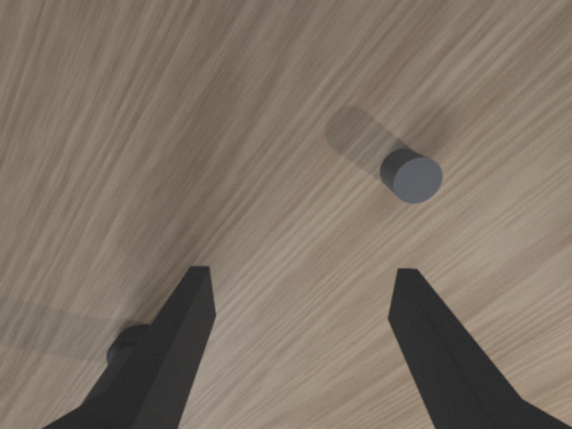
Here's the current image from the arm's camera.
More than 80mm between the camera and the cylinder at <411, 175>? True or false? True
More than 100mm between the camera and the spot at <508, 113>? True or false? True
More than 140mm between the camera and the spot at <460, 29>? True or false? True
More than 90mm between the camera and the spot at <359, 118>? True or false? True
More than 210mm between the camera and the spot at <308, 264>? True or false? True
